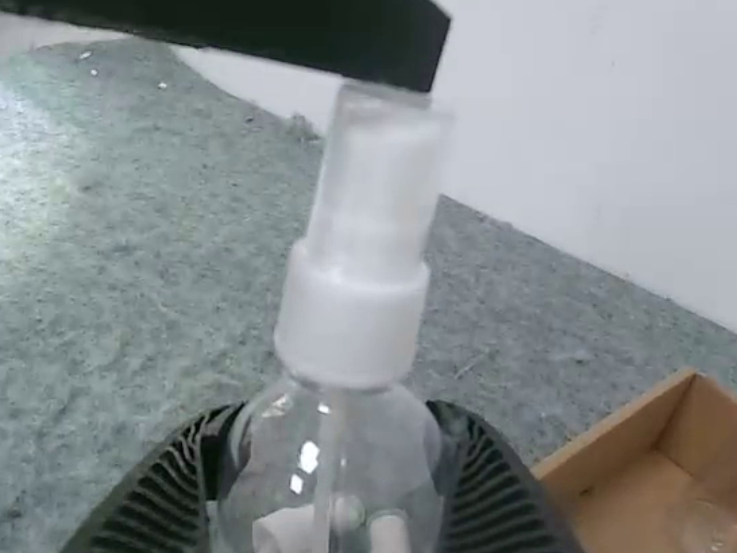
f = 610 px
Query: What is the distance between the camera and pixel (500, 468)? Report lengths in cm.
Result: 9.9
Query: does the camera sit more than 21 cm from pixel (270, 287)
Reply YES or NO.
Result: YES
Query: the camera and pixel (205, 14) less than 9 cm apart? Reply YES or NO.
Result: YES
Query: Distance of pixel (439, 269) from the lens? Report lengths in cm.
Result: 40.7
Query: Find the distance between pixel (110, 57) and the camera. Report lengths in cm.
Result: 60.6
